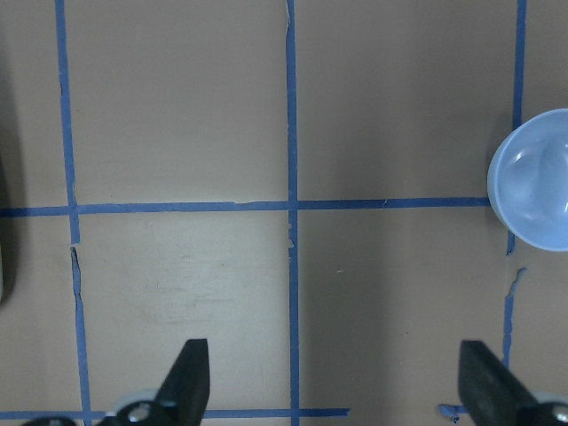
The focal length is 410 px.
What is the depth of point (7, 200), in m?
0.46
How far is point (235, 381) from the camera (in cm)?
47.5
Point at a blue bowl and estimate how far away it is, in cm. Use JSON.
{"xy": [527, 177], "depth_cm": 44.1}
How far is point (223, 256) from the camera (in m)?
0.46
